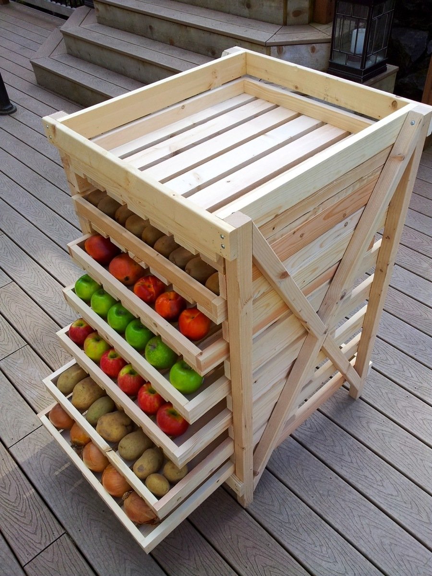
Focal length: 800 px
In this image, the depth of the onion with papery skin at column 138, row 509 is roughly one hundred eighty centimetres.
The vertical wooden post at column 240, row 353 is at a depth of one hundred fifty-nine centimetres.
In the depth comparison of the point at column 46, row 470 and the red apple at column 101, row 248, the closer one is the red apple at column 101, row 248.
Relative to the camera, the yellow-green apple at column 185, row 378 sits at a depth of one hundred sixty-five centimetres.
